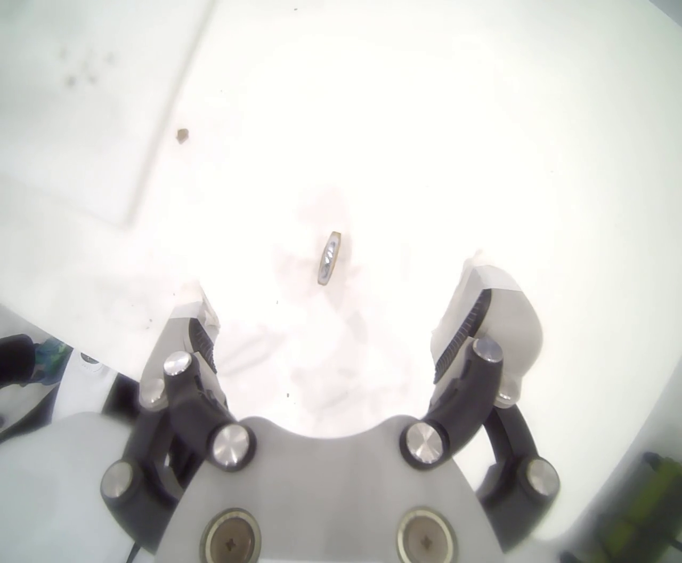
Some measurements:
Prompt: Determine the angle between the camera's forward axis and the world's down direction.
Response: 8 degrees

